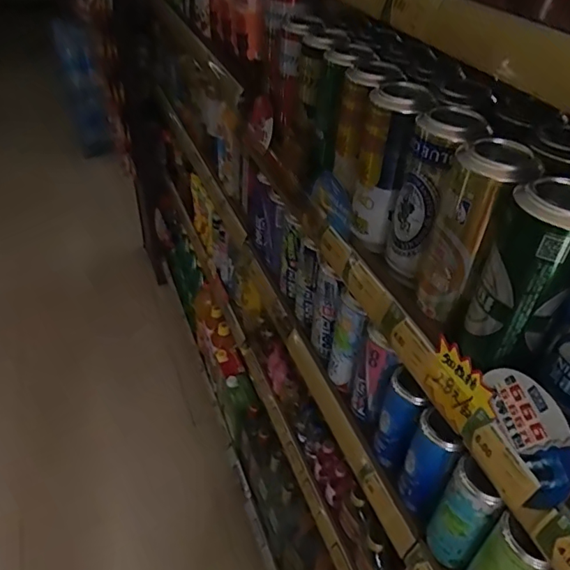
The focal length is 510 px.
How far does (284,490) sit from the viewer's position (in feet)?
3.480

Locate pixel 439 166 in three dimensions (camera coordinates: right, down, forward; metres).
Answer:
(0.131, -0.100, 0.430)

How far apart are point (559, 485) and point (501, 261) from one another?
0.155m

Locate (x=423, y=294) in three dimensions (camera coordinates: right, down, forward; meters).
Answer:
(0.125, 0.009, 0.457)

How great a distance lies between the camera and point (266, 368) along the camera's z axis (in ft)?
3.578

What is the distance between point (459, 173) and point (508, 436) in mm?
201

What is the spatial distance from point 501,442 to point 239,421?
96.7 centimetres

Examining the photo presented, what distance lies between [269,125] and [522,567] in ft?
2.002

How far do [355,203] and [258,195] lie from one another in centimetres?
36.2

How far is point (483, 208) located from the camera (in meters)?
0.392

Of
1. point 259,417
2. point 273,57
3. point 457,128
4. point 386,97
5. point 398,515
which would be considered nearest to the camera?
point 457,128

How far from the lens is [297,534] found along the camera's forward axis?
1009 mm

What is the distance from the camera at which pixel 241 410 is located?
1.269 m

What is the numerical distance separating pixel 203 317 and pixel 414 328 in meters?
1.127

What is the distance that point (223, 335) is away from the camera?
1386mm

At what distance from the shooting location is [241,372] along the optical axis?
1328 millimetres

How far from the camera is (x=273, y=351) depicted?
41.53 inches

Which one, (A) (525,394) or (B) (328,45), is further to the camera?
(B) (328,45)

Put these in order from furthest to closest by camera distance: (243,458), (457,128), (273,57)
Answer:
(243,458) > (273,57) > (457,128)

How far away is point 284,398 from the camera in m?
1.010

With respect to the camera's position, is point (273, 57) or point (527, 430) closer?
point (527, 430)

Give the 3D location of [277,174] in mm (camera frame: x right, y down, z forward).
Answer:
(-11, -157, 721)

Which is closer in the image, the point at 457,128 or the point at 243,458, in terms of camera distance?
the point at 457,128
